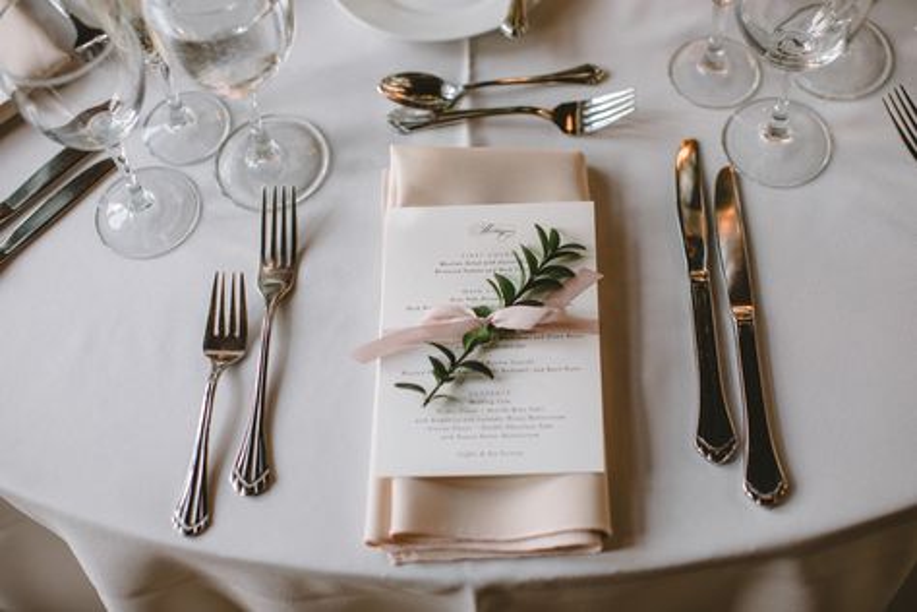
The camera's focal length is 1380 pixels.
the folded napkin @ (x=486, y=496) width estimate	5.2 inches.
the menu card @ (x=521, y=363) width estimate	5.1 inches.
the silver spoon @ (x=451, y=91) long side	6.1 inches.
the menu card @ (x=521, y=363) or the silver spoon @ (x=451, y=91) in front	The menu card.
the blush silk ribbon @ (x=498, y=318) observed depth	32.3 inches.
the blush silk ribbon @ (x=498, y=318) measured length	6.0 inches.
